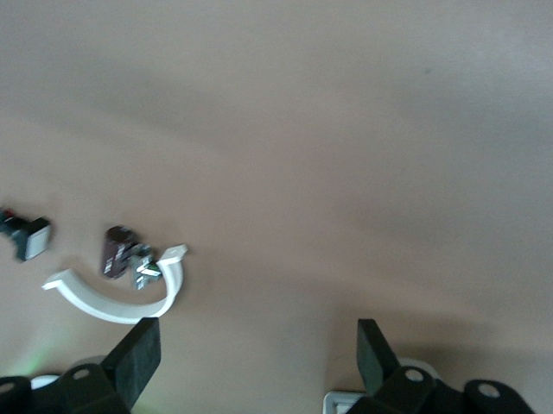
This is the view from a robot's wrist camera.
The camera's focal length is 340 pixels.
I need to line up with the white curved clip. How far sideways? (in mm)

256 millimeters left

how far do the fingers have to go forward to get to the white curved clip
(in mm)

~264 millimeters

